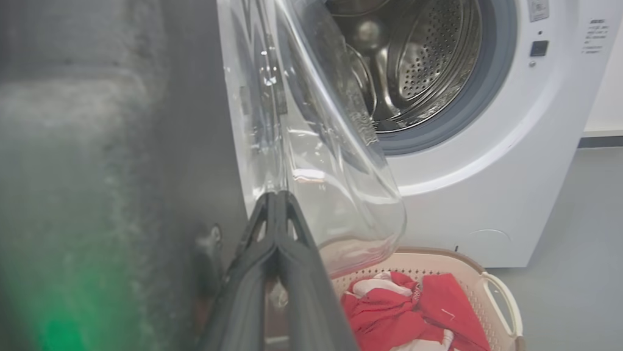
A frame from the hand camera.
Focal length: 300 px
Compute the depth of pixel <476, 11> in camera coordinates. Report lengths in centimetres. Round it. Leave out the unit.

47

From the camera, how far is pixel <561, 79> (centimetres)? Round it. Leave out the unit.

47

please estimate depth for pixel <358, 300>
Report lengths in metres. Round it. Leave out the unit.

0.58

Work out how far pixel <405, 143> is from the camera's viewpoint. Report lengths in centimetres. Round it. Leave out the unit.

56

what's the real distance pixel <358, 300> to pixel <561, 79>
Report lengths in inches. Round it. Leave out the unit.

20

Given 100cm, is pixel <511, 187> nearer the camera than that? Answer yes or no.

yes

